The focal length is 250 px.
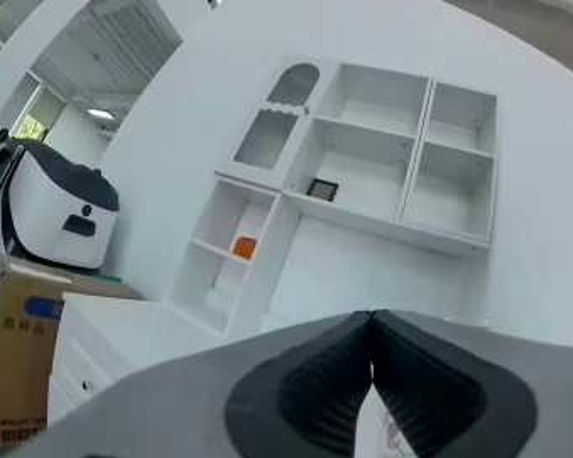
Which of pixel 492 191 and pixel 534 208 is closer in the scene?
pixel 492 191

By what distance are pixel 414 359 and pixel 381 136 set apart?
887mm

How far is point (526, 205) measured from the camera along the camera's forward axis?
747 mm

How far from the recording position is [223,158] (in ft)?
3.212

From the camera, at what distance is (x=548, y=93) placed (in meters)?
0.770

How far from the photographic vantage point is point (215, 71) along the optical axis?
1.567 metres

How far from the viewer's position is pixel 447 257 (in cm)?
84.3

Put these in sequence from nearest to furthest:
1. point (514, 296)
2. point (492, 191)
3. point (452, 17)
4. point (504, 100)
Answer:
point (492, 191) → point (514, 296) → point (504, 100) → point (452, 17)

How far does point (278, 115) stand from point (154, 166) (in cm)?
90.9

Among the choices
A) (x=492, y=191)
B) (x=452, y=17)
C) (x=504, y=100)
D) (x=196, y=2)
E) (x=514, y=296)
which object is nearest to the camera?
(x=492, y=191)

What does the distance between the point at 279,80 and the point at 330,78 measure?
232 millimetres

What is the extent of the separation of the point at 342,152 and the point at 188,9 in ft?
6.657

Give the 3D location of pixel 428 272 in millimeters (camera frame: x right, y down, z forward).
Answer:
(517, 182, 858)

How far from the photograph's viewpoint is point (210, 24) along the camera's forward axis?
1.853 meters

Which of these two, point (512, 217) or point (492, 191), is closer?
point (492, 191)

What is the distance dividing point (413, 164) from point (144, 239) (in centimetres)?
133.5

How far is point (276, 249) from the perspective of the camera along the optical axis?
0.971m

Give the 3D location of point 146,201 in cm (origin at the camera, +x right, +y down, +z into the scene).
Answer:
(-78.3, -12.9, 142.1)

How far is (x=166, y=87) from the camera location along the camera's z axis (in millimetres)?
1717

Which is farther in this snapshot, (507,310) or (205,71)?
(205,71)

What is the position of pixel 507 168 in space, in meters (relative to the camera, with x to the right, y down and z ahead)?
(0.940, -0.242, 0.804)

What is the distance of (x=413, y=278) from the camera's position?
874 mm

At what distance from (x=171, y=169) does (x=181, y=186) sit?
15.2 cm
